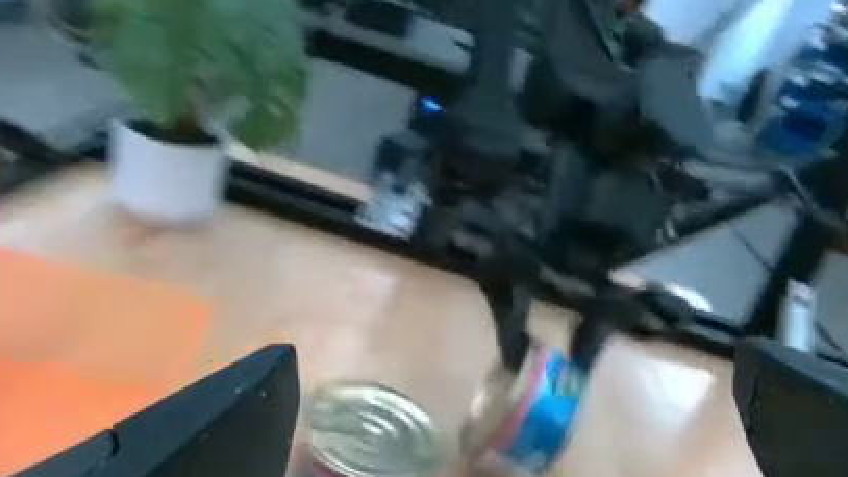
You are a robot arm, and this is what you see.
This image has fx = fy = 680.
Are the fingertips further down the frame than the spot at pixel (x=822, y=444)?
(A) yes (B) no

(B) no

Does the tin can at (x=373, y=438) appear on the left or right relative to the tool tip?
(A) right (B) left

(B) left

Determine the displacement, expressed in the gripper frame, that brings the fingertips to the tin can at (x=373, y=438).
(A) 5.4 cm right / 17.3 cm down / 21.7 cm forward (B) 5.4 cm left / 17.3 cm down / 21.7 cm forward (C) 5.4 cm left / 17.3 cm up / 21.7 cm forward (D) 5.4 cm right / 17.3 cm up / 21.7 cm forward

(B) 5.4 cm left / 17.3 cm down / 21.7 cm forward

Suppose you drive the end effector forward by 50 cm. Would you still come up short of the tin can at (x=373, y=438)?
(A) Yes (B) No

(B) No

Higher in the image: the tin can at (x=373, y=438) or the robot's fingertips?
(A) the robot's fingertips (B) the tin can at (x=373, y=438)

(A) the robot's fingertips

